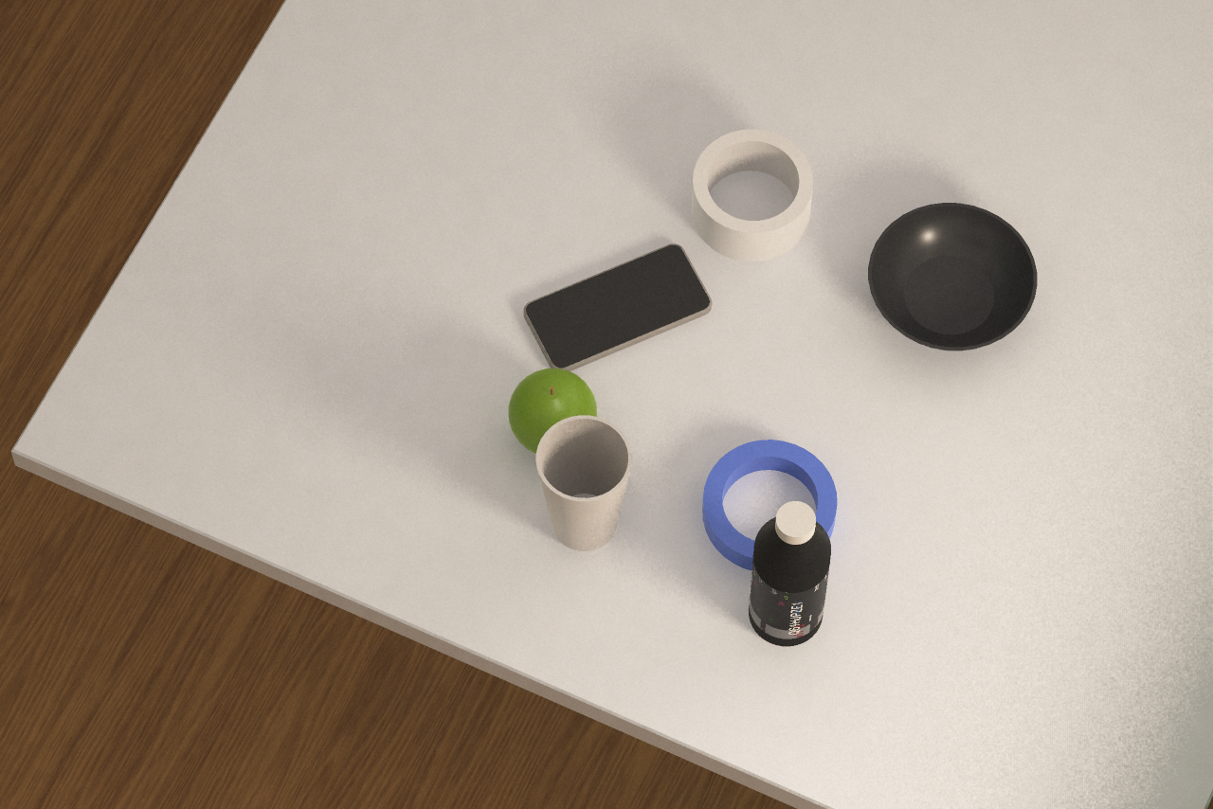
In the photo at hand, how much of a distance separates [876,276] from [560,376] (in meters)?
0.28

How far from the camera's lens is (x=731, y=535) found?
296.3 centimetres

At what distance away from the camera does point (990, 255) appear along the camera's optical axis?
309.2cm

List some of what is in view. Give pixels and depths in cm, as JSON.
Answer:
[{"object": "phone", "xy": [617, 308], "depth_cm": 307.3}]

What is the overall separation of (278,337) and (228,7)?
102.5 cm

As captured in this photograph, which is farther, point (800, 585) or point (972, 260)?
point (972, 260)

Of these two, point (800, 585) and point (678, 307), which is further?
point (678, 307)

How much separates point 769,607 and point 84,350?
2.006 feet

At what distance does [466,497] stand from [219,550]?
7.96 inches

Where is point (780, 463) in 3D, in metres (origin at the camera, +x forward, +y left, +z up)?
(3.003, -0.139, -0.047)

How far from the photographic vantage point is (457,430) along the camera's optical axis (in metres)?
3.03

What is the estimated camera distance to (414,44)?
3198 millimetres

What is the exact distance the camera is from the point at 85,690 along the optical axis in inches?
143.96

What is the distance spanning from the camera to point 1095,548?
2985mm

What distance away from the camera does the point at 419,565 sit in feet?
9.77

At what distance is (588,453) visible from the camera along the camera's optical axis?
2.95m

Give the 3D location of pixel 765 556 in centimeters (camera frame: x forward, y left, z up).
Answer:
(283.8, -12.0, -11.5)
